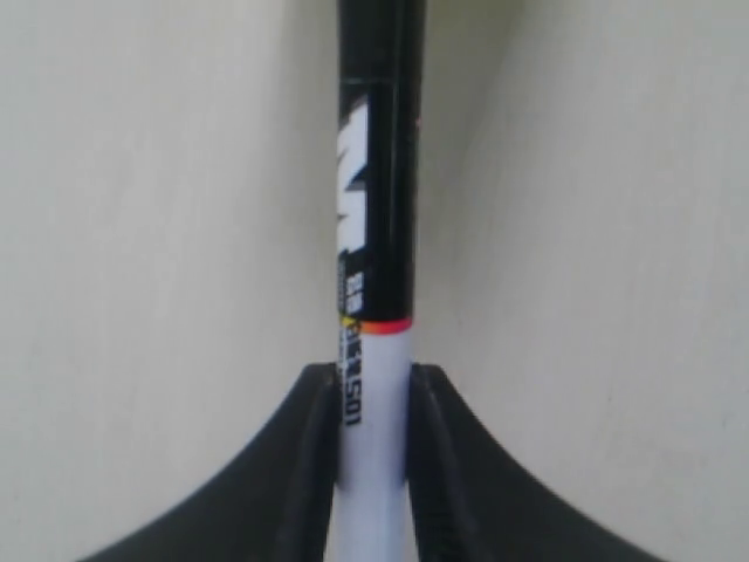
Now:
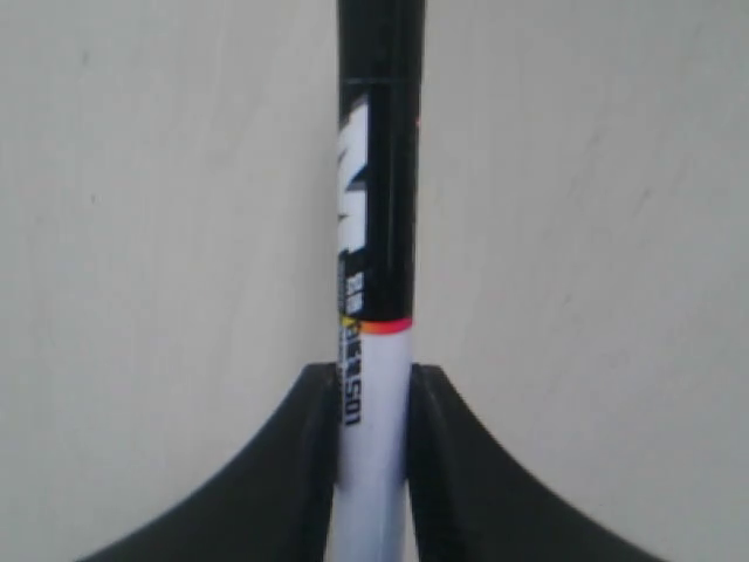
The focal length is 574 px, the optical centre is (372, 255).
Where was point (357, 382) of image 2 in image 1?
moved
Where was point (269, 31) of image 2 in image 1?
[134, 319]
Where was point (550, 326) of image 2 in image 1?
hidden
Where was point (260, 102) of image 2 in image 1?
[138, 375]
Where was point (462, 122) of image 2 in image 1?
[303, 356]
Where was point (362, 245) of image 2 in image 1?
moved
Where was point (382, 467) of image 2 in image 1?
moved
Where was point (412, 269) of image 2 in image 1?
moved
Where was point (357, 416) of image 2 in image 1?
moved
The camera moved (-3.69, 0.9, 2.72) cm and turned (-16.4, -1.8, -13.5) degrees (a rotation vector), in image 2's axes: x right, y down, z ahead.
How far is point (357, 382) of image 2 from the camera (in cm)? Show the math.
In image 1: it moved, so can't triangulate
Depth by eye ≈ 9.9 cm
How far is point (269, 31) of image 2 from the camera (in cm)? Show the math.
In image 1: (134, 319)
Lens distortion: small
Without the rotation = (134, 319) rotated by (16.4, 1.8, 13.5) degrees = (161, 99)
Parallax in x = 161 - 269 = -108 px
Pixels from centre = 161 - 372 = -211 px
Depth = (focal length · move right - pixels from centre · move ahead) / parallax = (574 · (-3.69) - (-211) · 2.72) / (-108) = (-2118.06 - (-573.92)) / (-108) = -1544.14 / (-108) = 14.3 cm
